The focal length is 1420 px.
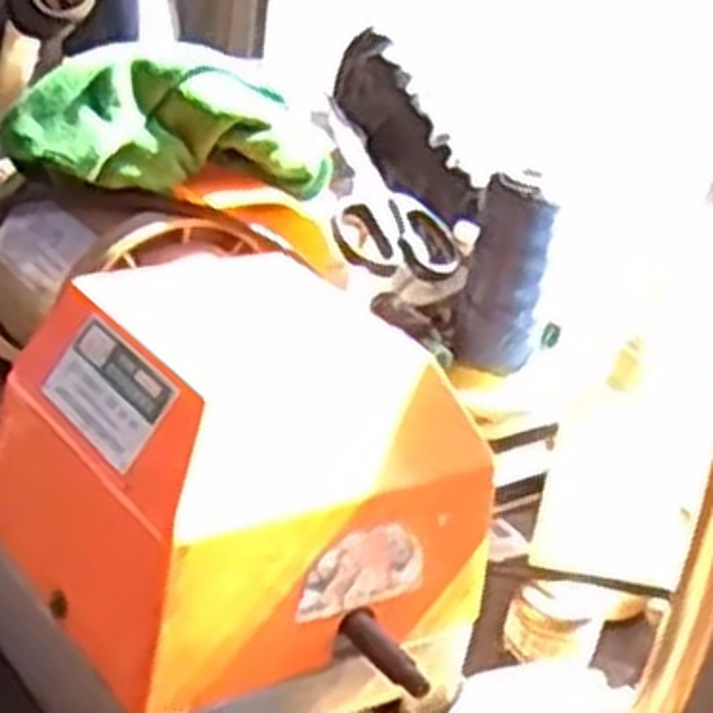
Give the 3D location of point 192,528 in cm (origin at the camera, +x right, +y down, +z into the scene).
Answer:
(-5.4, 5.6, 47.1)

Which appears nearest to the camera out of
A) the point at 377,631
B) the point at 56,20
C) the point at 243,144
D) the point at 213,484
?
the point at 213,484

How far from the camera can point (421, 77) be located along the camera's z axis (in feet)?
2.619

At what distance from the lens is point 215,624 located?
1.625ft

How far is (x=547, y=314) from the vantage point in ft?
2.447

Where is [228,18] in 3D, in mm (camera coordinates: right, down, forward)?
(-85, -225, 933)

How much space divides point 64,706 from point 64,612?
0.118 ft

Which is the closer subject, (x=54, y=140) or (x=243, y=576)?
(x=243, y=576)

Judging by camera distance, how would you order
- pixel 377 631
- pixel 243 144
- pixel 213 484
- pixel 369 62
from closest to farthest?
1. pixel 213 484
2. pixel 377 631
3. pixel 243 144
4. pixel 369 62

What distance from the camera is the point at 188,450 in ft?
1.568

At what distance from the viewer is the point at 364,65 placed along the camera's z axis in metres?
0.823

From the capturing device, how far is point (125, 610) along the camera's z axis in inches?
19.79

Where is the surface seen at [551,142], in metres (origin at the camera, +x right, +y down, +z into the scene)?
(0.102, -0.113, 0.752)

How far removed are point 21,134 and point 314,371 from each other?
0.512 ft

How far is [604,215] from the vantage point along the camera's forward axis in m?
0.743

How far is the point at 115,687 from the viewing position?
0.504 m

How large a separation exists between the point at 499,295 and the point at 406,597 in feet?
0.650

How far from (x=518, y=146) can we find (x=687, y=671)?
1.001 ft

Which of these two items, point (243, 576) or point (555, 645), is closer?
point (243, 576)

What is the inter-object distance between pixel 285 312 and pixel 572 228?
0.245 meters

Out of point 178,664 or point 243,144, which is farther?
point 243,144

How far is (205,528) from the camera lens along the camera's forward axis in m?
0.473

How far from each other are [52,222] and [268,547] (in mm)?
187
